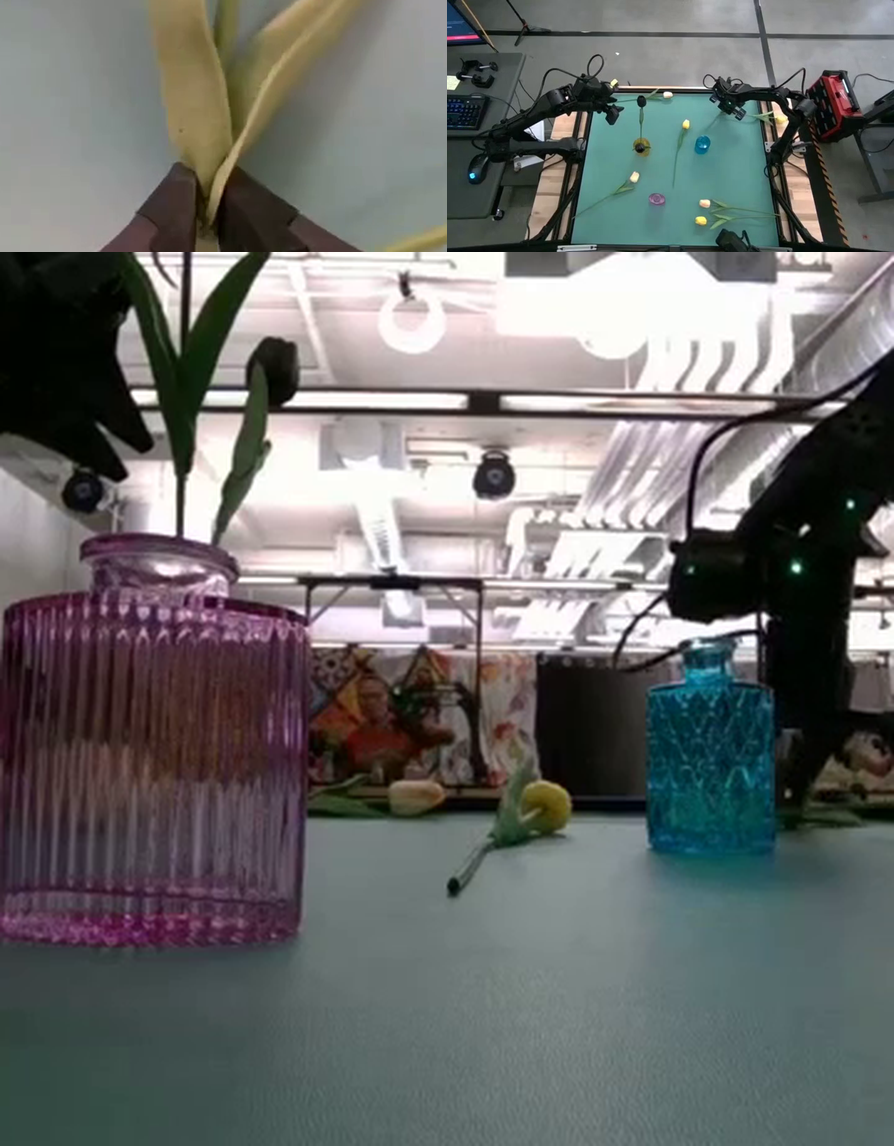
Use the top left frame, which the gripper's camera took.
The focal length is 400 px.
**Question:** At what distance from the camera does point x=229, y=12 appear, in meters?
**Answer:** Roughly 0.111 m.

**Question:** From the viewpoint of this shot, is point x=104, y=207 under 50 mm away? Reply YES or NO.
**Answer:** NO

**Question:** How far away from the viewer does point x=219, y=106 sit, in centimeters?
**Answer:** About 10.9 cm.

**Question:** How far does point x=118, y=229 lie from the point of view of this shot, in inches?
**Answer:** Point x=118, y=229 sits about 4.8 in away.

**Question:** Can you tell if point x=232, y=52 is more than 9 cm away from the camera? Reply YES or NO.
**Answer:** YES

